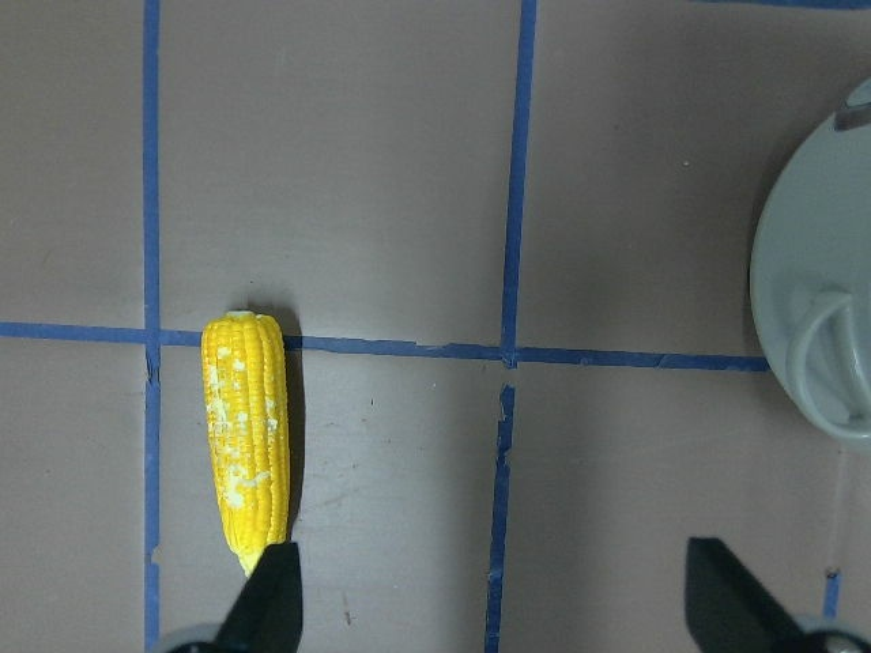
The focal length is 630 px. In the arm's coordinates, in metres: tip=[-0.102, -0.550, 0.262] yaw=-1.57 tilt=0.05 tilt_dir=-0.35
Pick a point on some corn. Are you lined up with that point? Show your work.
Corn: pixel (242, 350)
Spot straight below the gripper: (453, 388)
Gap right in the image ~ -0.127 m
Gap up in the image ~ 0.033 m
Image right, in the arm's axes = (cos(yaw), sin(yaw)) = (cos(-1.57), sin(-1.57)) = (0.001, -1.000)
Image up, in the arm's axes = (-sin(yaw), cos(yaw)) = (1.000, 0.001)
Move = gap right * image right + gap up * image up = -0.127 * (0.001, -1.000) + 0.033 * (1.000, 0.001) = (0.033, 0.127) m
Goal = tip + move = (-0.102, -0.550) + (0.033, 0.127) = (-0.069, -0.423) m
Distance to move = sqrt(0.033**2 + 0.127**2) = 0.131 m
Lined up (within 0.02 m)? 0.131 >= 0.02, so no
